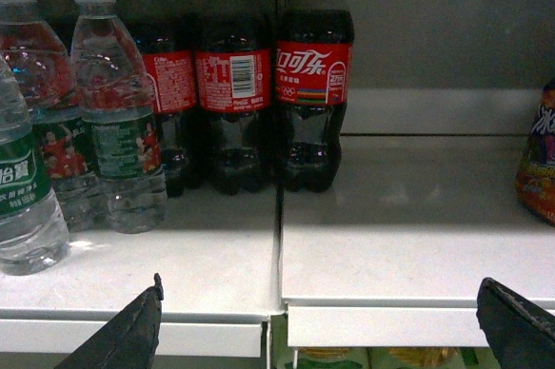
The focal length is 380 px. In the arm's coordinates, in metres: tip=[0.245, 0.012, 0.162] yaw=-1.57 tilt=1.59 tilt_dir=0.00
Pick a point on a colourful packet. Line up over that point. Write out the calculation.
Colourful packet: at (550, 155)
Going straight down, the gripper lands: below the picture
Error right in the picture ≈ 0.247 m
Error up in the picture ≈ 0.272 m
Picture right, in the arm's axes = (cos(yaw), sin(yaw)) = (cos(-1.57), sin(-1.57)) = (0.001, -1.000)
Picture up, in the arm's axes = (-sin(yaw), cos(yaw)) = (1.000, 0.001)
Move = error right · picture right + error up · picture up = 0.247 · (0.001, -1.000) + 0.272 · (1.000, 0.001) = (0.272, -0.247) m
New position = tip + move = (0.245, 0.012) + (0.272, -0.247) = (0.517, -0.235) m
Distance to move = √(0.272² + (-0.247)²) = 0.367 m
Already lined up (within 0.02 m)? 0.367 ≥ 0.02, so no
